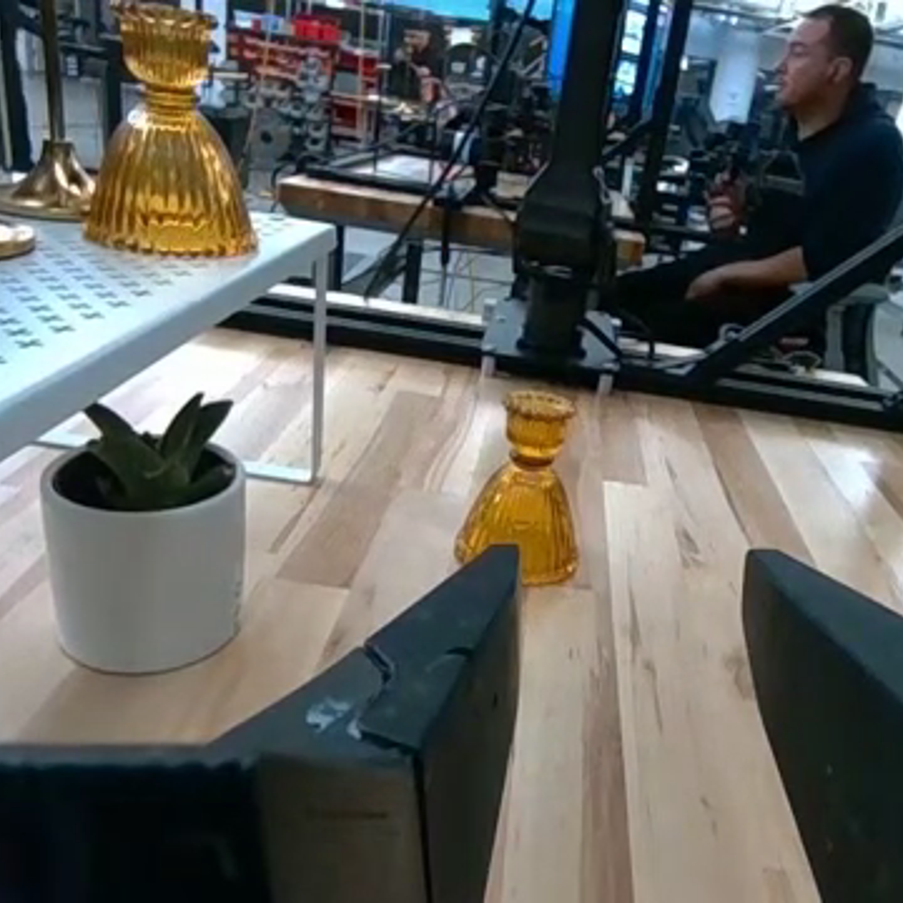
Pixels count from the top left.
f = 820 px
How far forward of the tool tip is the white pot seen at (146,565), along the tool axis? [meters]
Approx. 0.186 m.

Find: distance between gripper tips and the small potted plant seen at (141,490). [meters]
Approx. 0.280 m.

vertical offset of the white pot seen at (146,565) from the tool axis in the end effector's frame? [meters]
Down by 0.091 m.

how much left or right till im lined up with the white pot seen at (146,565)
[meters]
Left by 0.176 m.

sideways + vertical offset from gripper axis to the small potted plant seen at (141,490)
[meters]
Left by 0.182 m; down by 0.067 m.

